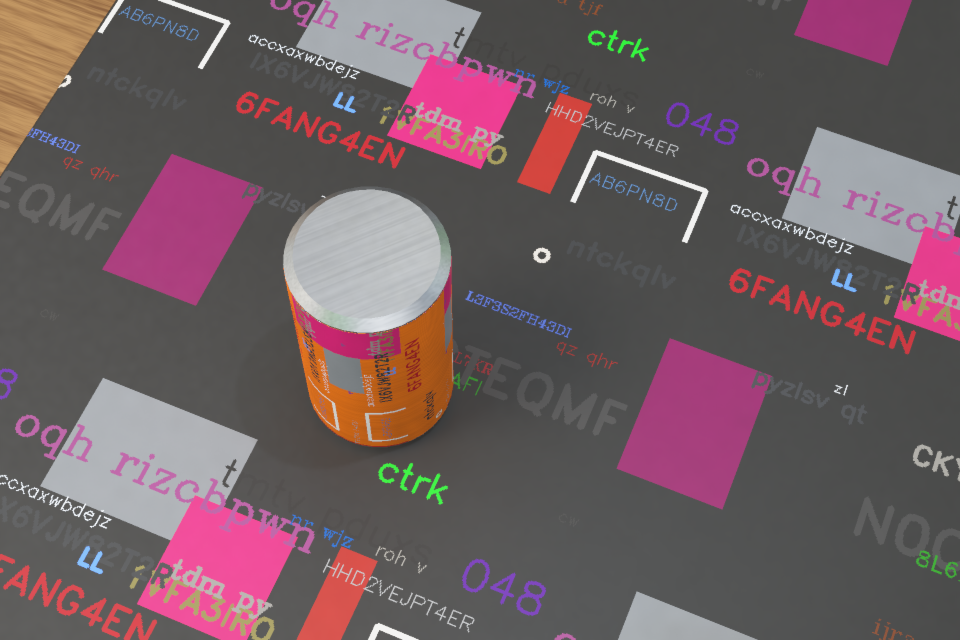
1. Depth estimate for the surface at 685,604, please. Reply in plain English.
It's about 27.4 inches away.
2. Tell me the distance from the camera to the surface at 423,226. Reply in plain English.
Approximately 25.1 inches.
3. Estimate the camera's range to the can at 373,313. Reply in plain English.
The depth is 24.4 inches.
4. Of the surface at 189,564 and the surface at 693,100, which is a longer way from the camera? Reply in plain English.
The surface at 693,100 is the more distant one.
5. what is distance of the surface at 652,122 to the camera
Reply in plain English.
31.8 inches.
